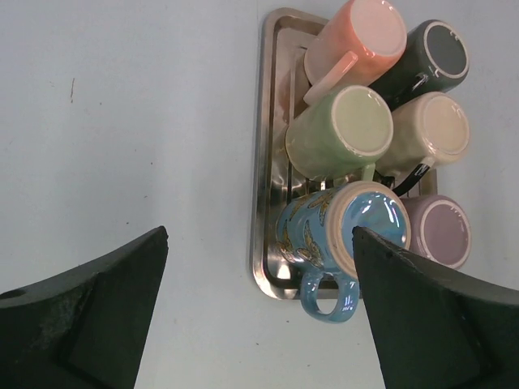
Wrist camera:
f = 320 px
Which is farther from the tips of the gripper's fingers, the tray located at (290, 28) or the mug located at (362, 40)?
the tray
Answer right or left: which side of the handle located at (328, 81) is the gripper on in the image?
left
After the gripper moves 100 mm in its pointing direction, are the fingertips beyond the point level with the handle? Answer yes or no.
no
